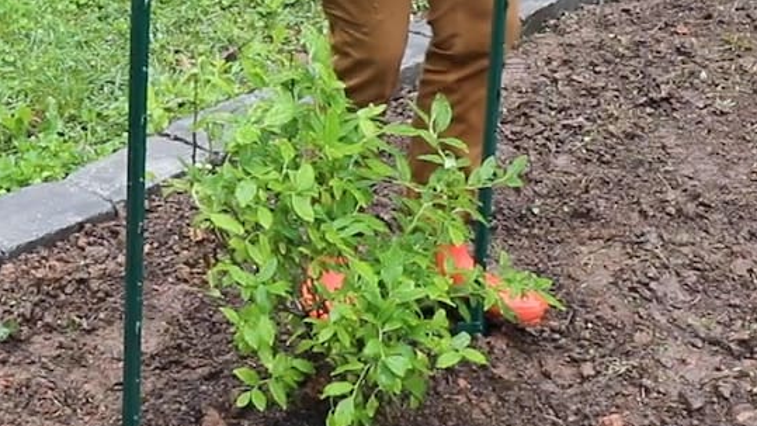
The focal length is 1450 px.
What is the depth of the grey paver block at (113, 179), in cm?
325.2
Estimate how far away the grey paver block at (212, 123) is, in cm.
342.2
